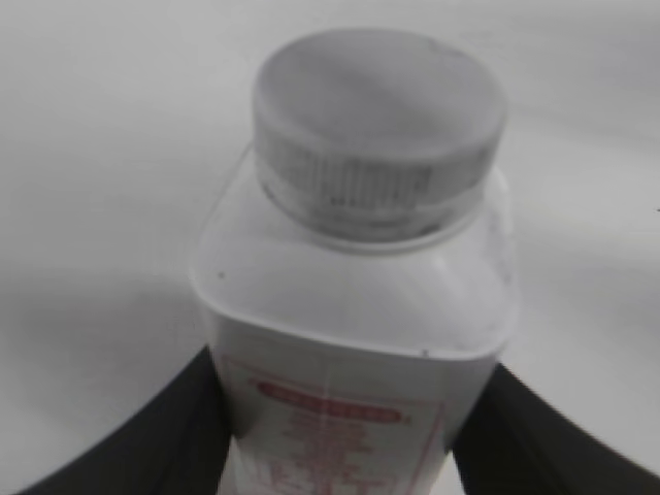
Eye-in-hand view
What's the range from the camera to point (15, 368)? [cm] Number only.
15
How far from the camera would you say point (98, 240) is? [cm] Number only.
19
From where this photo was taken, how far away is point (535, 366)? [cm] Number only.
18
What's the distance to point (219, 400) from the camera position? [cm] Number only.
9
Guess how far point (109, 295) is from the lens. [cm] Number only.
17
What distance separates point (157, 339) from the camera? [cm] Number only.
17
How far does point (564, 162) lie from the point of view of this shot? [cm] Number only.
26
What's the spatial distance between point (157, 339) and point (15, 368)? [cm] Number only.
4
